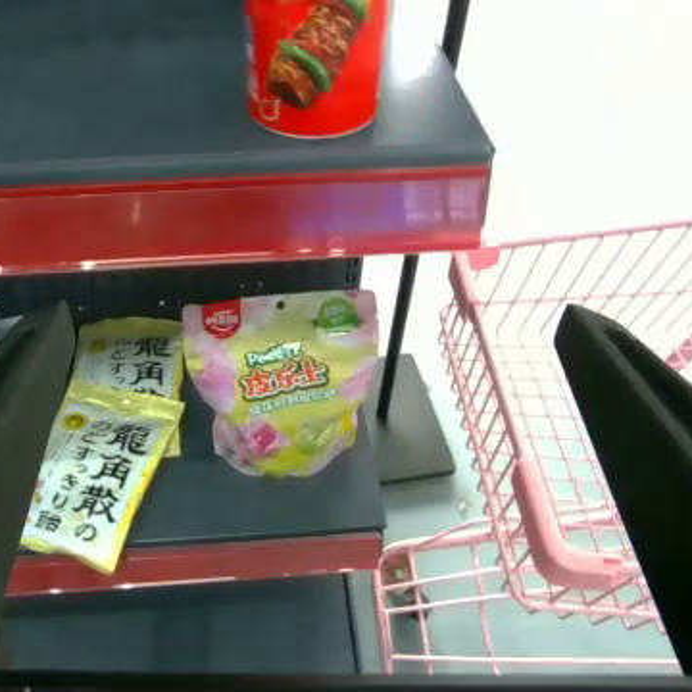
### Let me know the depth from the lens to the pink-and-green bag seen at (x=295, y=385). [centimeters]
56.0 centimeters.

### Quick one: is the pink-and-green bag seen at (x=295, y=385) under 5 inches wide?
No.

